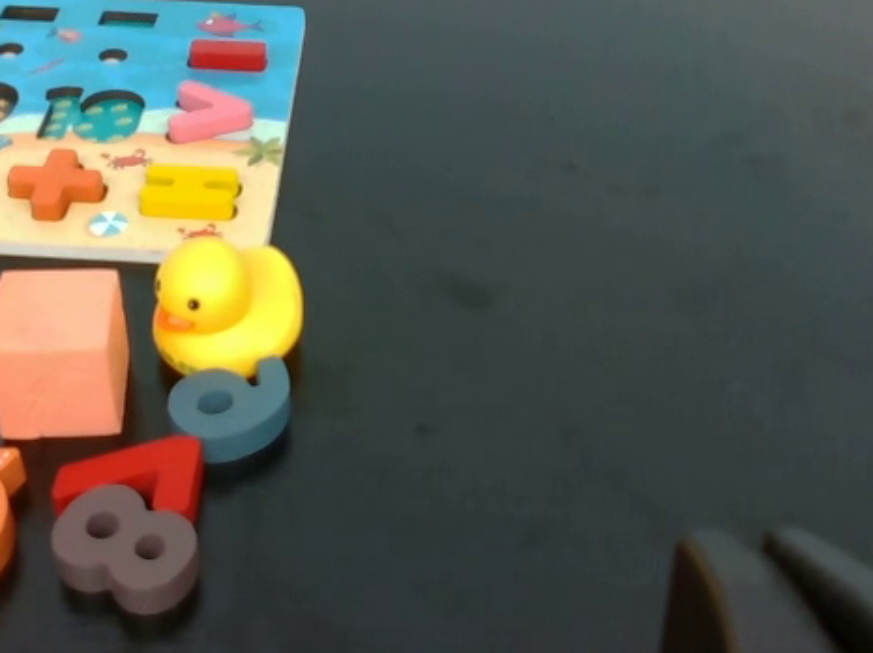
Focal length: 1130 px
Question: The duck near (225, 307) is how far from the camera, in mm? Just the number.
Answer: 276

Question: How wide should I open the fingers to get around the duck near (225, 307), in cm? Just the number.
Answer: 3.8

